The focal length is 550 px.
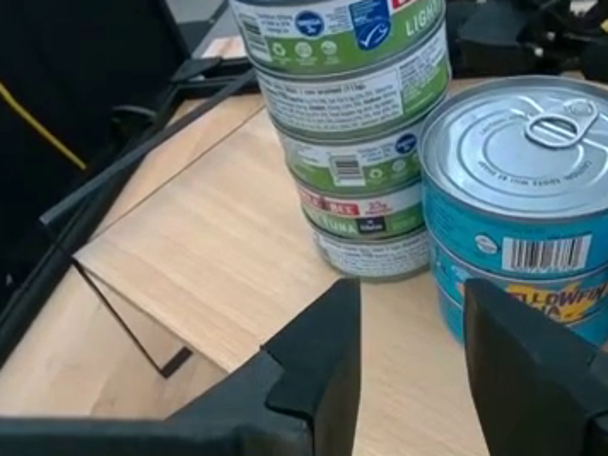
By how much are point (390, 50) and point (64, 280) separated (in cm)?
50.9

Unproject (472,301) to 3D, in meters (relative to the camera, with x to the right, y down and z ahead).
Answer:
(0.030, 0.013, 0.095)

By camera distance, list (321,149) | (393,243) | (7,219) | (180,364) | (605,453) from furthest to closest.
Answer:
(7,219), (180,364), (393,243), (321,149), (605,453)

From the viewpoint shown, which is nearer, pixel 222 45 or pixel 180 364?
pixel 180 364

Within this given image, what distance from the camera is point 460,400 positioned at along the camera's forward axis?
0.237 metres

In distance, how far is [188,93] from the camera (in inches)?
31.82

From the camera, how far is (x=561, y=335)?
0.249ft

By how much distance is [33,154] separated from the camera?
1865mm

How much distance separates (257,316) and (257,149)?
0.503 ft

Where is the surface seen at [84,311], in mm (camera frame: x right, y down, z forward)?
(-214, 82, 565)

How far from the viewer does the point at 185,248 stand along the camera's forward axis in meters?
0.357

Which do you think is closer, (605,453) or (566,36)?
(605,453)

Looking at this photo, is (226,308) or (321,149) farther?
(226,308)

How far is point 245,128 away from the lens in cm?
43.6

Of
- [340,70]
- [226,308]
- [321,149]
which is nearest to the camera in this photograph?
[340,70]

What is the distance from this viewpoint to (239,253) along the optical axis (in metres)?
0.342

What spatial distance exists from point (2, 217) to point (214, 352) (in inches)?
74.73

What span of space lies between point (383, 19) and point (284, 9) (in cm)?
3.5

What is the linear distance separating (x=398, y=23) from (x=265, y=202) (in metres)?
0.192

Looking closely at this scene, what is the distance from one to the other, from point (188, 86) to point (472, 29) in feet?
1.652

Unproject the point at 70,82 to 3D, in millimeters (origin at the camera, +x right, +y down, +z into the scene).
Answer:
(-740, -465, 1826)

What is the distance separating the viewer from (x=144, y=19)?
1865 millimetres

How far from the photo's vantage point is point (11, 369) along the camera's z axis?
534mm
